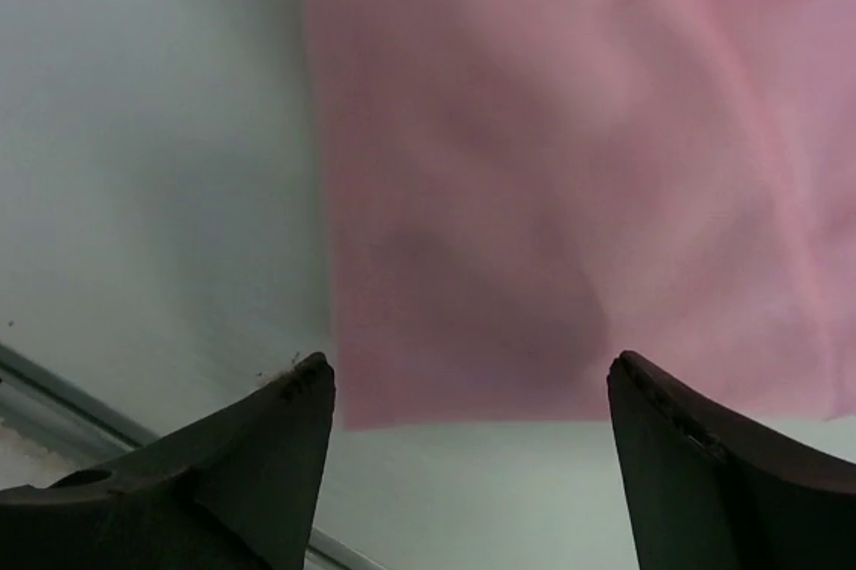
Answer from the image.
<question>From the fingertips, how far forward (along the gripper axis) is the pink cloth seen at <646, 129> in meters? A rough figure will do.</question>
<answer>About 0.04 m.</answer>
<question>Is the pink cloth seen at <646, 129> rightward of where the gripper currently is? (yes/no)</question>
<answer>Yes.</answer>
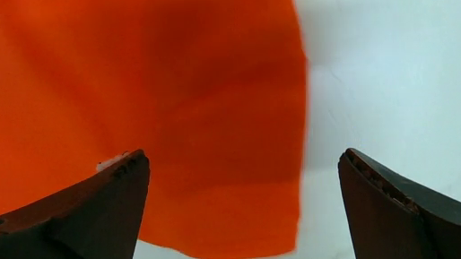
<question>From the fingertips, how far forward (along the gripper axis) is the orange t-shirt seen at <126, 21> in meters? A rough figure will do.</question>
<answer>About 0.07 m.</answer>
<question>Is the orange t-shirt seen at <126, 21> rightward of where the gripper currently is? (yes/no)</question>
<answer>No.</answer>
